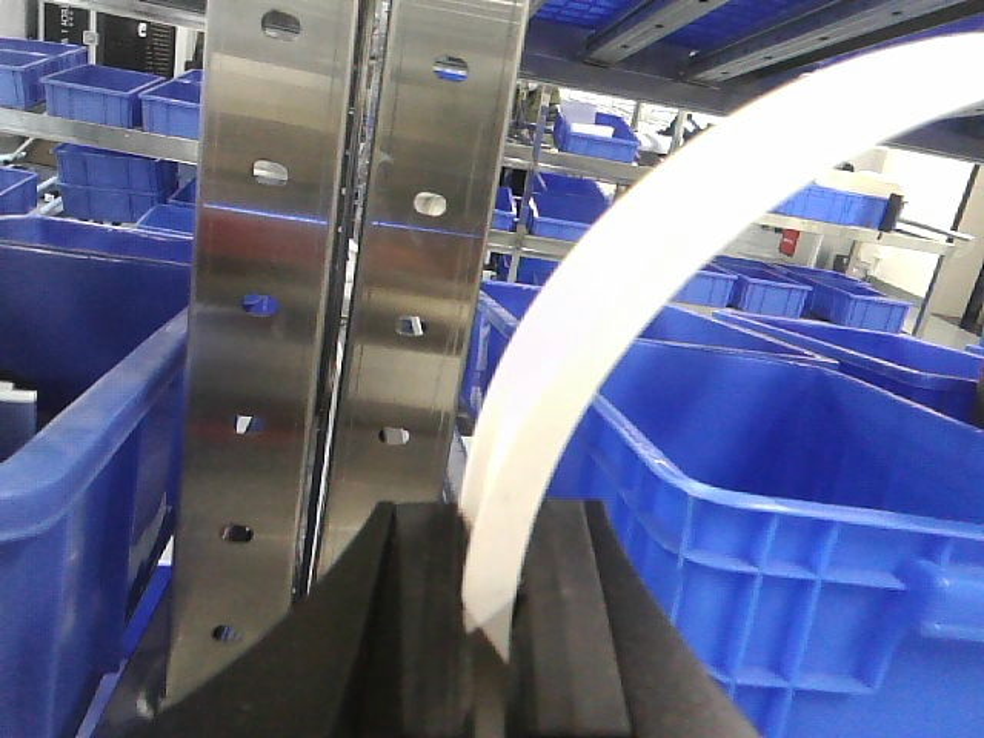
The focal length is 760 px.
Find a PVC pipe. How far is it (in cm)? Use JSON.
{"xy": [617, 306], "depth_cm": 9.1}
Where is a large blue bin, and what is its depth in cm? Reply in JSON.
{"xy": [800, 509], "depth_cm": 30.9}
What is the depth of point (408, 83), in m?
0.26
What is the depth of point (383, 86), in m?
0.26
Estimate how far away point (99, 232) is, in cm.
94.8
